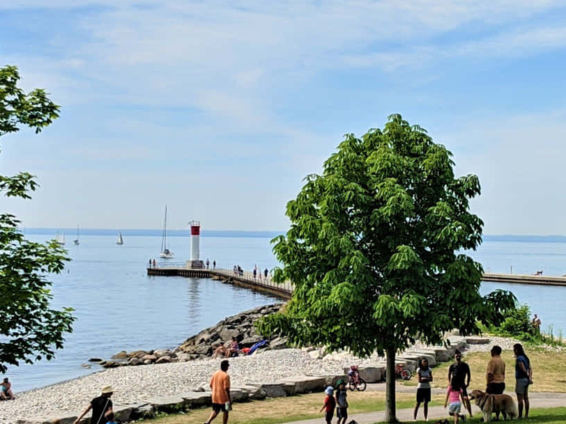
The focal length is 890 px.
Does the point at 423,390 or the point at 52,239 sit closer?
the point at 52,239

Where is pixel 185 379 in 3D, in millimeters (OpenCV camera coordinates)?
(-4045, 6973, 36703)

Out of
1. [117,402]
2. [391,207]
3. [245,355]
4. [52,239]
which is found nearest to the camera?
[52,239]

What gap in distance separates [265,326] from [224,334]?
40.1 m

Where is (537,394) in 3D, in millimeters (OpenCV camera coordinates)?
(7513, 5408, 26528)

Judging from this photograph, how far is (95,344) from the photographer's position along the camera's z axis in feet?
206

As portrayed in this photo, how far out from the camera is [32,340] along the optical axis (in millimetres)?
12772

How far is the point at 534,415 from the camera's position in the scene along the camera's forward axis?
20.4 metres

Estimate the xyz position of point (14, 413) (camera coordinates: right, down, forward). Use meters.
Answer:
(-9.46, 7.11, 30.87)

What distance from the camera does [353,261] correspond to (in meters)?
19.5

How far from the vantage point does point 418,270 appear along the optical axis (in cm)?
1962

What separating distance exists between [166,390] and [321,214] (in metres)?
15.6

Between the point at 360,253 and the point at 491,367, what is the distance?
3.74m

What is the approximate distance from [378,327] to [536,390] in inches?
393

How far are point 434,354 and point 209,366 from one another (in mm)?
10938

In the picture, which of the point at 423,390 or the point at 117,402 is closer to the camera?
the point at 423,390

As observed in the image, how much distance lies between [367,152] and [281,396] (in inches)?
388

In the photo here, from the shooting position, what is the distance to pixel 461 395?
66.9 feet

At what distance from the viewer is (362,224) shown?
20.2 metres

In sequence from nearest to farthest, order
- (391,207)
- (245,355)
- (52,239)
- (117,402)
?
(52,239)
(391,207)
(117,402)
(245,355)

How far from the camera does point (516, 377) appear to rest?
2003 centimetres

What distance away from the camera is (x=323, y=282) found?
65.3 feet
